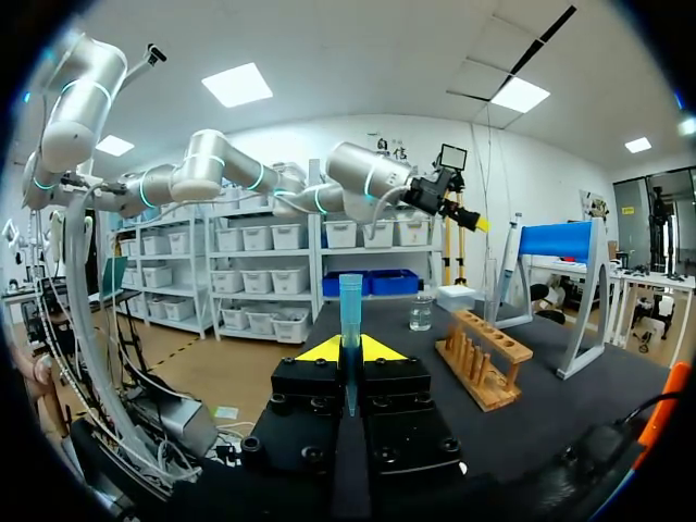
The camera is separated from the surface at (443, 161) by 1734 millimetres.
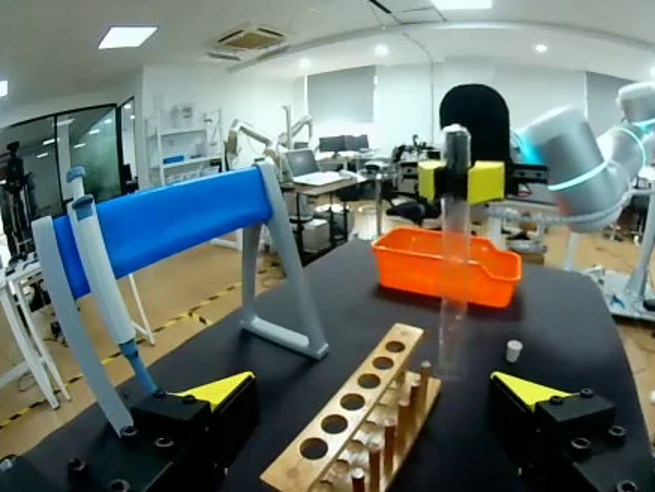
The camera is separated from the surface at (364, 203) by 4942 millimetres.
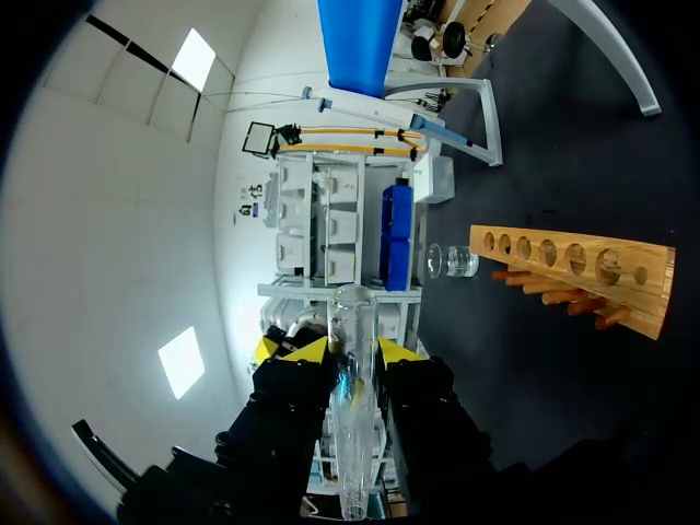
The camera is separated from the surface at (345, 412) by 133 millimetres.
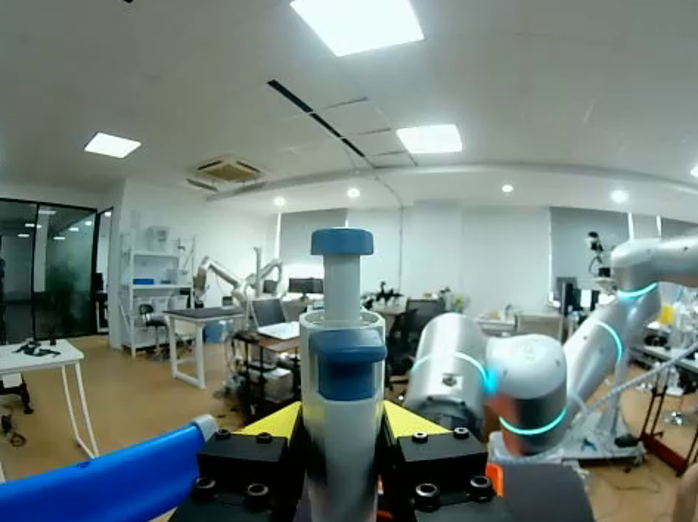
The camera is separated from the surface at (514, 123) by 2393 millimetres.
